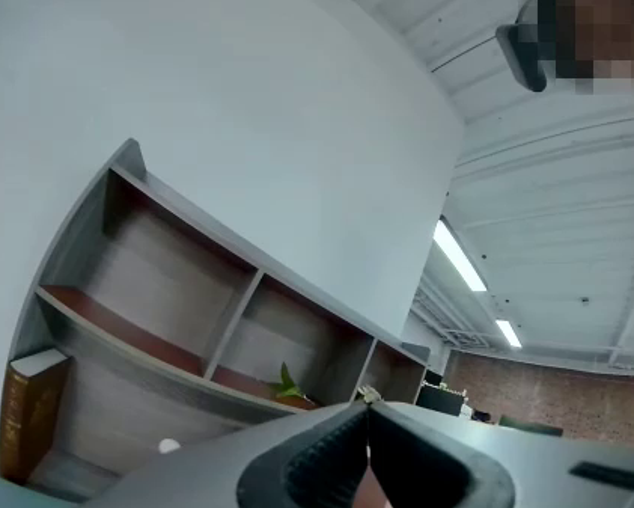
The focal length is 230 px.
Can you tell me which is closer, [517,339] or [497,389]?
[517,339]

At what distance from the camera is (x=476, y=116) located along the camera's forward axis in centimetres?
123.4

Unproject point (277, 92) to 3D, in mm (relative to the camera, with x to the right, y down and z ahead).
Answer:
(-127, -466, 612)

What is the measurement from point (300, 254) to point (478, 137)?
165.6 centimetres

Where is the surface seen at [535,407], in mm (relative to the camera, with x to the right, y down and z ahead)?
(4068, 2858, 2414)

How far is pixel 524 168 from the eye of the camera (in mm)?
1243

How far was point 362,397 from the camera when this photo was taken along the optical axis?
0.50 meters

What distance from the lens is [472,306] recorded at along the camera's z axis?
3.19 m

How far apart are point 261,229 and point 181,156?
0.812ft

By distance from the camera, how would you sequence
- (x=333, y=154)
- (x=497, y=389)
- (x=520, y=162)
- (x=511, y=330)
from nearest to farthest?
(x=333, y=154) < (x=520, y=162) < (x=511, y=330) < (x=497, y=389)

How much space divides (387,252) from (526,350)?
5.07 m

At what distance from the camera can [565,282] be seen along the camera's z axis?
1633mm

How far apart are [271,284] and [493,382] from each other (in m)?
5.57

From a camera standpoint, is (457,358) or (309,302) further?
(457,358)

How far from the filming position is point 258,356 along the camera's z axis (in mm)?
491

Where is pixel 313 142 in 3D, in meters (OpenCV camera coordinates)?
(-0.016, -0.326, 0.650)

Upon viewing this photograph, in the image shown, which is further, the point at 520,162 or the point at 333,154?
the point at 520,162

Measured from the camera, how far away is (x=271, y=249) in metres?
0.55

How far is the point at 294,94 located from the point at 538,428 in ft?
8.92

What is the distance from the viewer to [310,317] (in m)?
0.57

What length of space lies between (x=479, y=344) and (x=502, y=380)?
985 mm

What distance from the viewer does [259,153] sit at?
568mm

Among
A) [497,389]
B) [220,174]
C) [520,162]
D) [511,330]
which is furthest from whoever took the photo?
[497,389]
